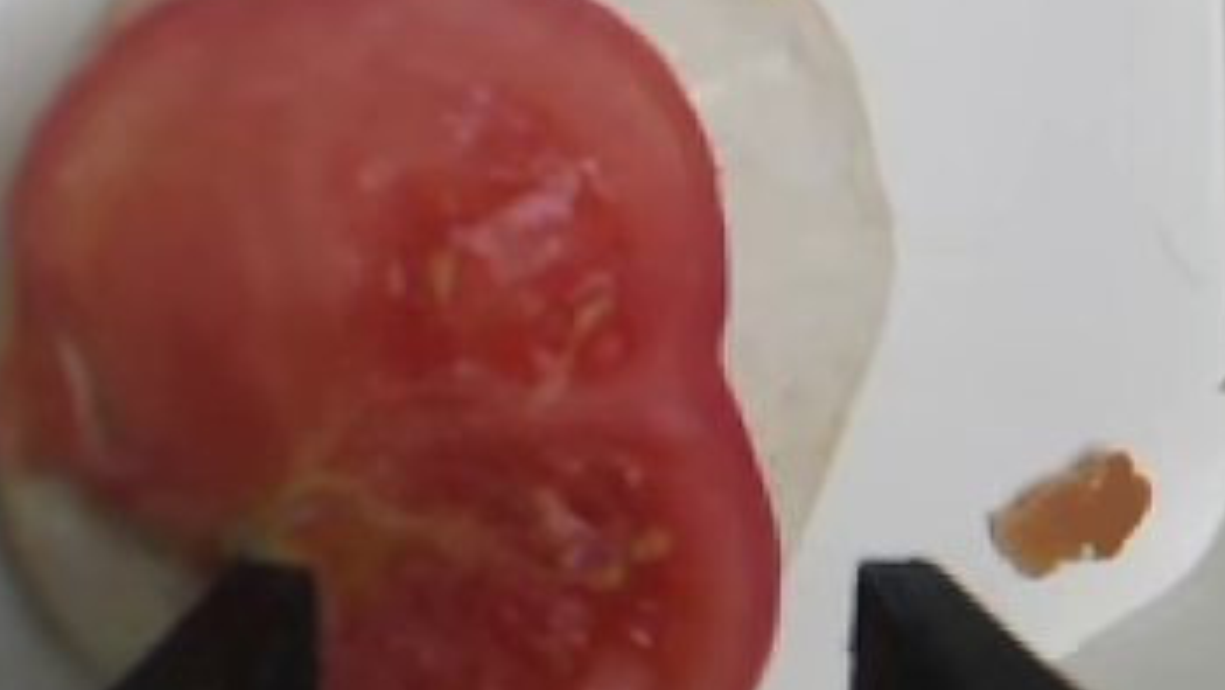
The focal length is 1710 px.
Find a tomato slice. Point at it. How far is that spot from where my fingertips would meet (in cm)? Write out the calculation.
Where the fingertips would meet: pixel (593, 686), depth ≈ 12.1 cm
Tomato slice: pixel (369, 264), depth ≈ 13.8 cm
Forward = object depth − fingertip depth = 13.8 − 12.1 = 1.7 cm
Right of the fingertips ≈ -1.8 cm
Down from the fingertips ≈ -3.0 cm
Total distance = √(forward² + right² + down²) = √(1.7² + (-1.8)² + (-3.0)²) = 3.9 cm
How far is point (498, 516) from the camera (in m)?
0.15
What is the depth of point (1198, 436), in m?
0.24
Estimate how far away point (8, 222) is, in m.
0.14
